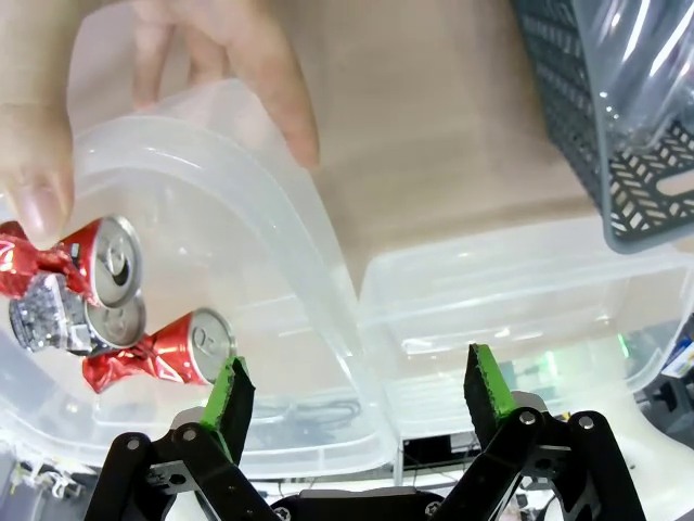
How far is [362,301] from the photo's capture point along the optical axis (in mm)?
410

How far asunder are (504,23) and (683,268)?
10.43 inches

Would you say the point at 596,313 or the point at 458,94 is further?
the point at 596,313

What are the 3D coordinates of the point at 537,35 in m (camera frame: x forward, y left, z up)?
(0.196, -0.115, 0.144)

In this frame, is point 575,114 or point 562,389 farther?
point 562,389

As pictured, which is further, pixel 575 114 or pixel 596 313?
pixel 596 313

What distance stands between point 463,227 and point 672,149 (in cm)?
20.5

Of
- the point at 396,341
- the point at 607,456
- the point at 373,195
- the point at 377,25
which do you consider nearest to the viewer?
the point at 607,456

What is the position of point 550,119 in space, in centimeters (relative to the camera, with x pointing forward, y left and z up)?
(25.2, -14.6, 10.9)

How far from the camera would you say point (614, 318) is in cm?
40.9

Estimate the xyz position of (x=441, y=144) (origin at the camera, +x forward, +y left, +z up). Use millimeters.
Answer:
(298, -71, 97)

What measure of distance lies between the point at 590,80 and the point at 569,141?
8.0 cm

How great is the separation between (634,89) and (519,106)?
0.347ft

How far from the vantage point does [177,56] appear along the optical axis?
0.831 feet

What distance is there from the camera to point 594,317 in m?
0.409

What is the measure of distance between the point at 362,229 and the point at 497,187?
0.125m

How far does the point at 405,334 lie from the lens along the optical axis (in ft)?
1.452

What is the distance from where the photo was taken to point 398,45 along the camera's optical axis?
0.819ft

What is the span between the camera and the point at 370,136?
29.7 cm

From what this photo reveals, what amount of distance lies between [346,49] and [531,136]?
16.1 cm

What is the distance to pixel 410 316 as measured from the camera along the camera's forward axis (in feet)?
1.387

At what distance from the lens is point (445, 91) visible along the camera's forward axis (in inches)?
10.61

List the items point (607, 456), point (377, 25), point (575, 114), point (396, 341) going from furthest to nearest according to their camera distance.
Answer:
point (396, 341) > point (377, 25) > point (575, 114) > point (607, 456)
